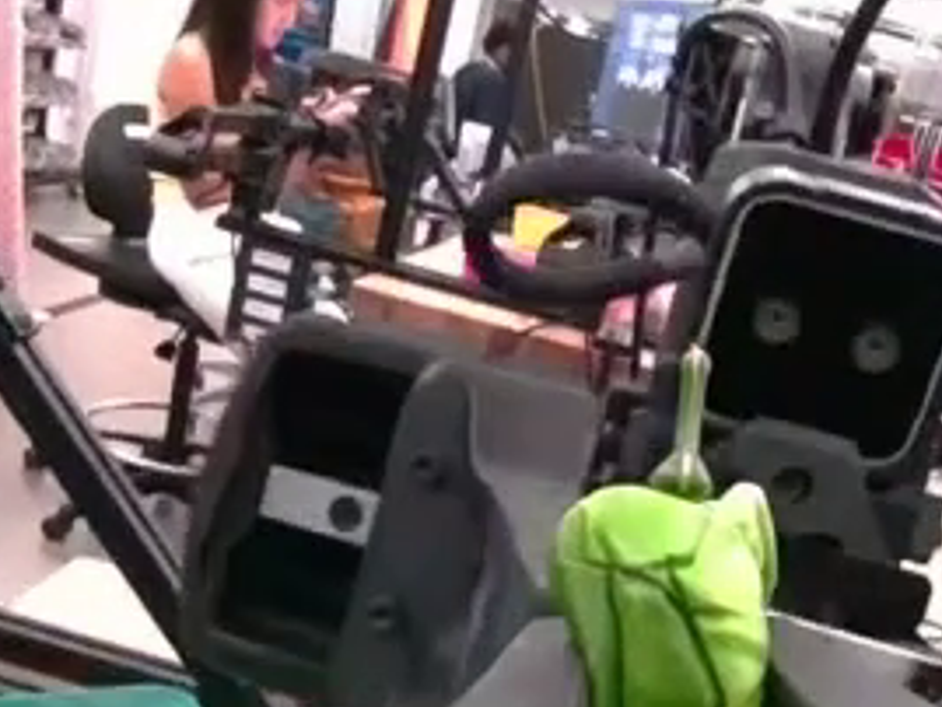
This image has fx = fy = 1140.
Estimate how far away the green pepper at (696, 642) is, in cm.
9.9
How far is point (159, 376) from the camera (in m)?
3.296
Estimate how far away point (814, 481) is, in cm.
20.8
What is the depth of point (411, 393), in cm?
18.7
